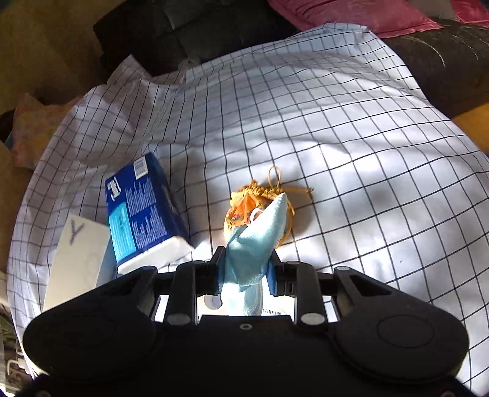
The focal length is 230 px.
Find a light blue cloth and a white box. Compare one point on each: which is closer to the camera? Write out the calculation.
Light blue cloth: pixel (252, 243), depth ≈ 12.5 cm
White box: pixel (84, 264), depth ≈ 26.4 cm
Comparison: 12.5 < 26.4
Closer to the camera: light blue cloth
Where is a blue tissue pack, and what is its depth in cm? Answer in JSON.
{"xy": [148, 233], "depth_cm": 25.5}
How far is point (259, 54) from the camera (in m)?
0.55
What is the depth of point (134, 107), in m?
0.57
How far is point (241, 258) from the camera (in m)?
0.12
